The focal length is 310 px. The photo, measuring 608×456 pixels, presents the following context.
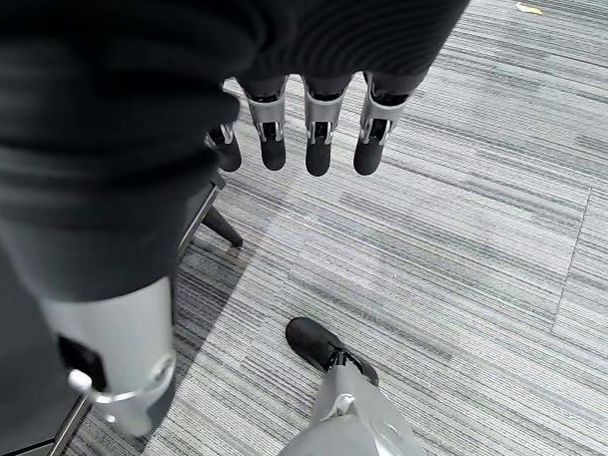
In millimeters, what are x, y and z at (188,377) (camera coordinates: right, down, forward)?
(-220, 285, 587)

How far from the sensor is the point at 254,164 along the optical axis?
0.746m

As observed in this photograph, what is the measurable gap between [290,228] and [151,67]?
2.032 ft

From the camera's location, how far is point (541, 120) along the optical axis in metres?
0.679

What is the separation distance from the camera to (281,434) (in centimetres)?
52.9

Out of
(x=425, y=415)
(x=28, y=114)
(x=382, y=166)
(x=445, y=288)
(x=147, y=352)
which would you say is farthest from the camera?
(x=382, y=166)

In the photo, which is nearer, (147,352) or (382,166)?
(147,352)

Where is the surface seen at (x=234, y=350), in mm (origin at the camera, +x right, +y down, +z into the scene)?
(-133, 235, 593)

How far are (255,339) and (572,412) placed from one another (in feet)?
1.732

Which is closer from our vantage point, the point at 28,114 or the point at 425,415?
the point at 28,114

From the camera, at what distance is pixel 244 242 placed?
0.674 m

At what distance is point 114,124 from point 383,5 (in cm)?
5.5

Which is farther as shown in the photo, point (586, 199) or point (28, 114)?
point (586, 199)

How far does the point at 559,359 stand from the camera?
20.42 inches

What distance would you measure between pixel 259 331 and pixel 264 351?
38 mm

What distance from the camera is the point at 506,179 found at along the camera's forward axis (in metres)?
0.644

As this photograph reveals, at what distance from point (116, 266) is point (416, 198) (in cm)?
65.2

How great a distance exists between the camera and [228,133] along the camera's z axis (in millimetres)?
143

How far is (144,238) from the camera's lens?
2.64 inches

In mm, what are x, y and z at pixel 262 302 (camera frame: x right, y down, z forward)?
(-83, 149, 620)

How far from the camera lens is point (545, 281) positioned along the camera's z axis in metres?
0.564

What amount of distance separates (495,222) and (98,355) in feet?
2.238

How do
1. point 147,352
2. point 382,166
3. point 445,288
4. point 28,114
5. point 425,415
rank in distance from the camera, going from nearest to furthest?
point 28,114 → point 147,352 → point 425,415 → point 445,288 → point 382,166
